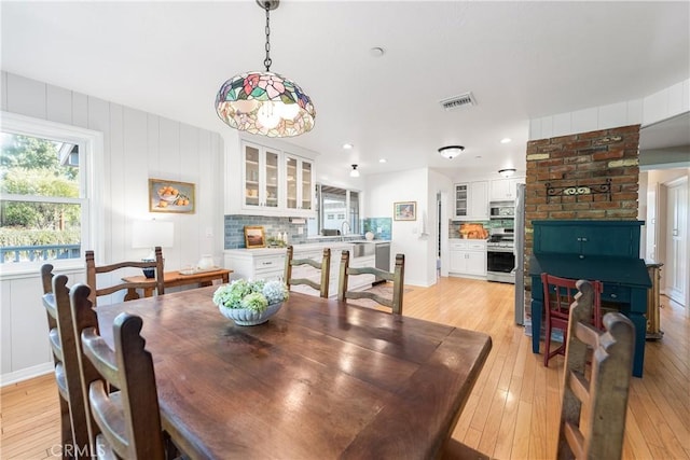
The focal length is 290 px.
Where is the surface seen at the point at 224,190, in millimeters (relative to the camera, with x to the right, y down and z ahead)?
(-1533, -509, 3635)

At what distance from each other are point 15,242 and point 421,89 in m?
3.64

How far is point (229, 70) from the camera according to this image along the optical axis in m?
2.21

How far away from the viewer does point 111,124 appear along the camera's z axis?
2.74 metres

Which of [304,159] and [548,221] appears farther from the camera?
[304,159]

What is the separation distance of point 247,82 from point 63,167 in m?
2.48

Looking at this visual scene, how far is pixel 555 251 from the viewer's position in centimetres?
304

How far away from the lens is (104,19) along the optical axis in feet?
5.48

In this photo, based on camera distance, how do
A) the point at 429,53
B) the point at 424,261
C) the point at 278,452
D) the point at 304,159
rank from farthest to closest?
the point at 424,261 > the point at 304,159 > the point at 429,53 > the point at 278,452

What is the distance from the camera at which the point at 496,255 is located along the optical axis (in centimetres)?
597

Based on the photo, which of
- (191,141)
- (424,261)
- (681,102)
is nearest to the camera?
(681,102)

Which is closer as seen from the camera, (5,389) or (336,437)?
(336,437)

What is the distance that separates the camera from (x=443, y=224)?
6.73m

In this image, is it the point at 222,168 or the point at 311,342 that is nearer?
the point at 311,342

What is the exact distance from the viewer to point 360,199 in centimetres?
654

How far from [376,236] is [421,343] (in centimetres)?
527

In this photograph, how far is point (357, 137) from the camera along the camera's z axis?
383 cm

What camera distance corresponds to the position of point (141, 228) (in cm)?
272

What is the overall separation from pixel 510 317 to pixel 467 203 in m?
3.37

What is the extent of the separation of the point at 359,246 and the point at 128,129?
12.0ft

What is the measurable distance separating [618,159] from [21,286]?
551cm

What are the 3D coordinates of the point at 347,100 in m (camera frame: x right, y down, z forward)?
(0.03, -1.24, 2.73)

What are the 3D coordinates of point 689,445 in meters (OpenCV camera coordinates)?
(1.92, 1.20, 1.59)
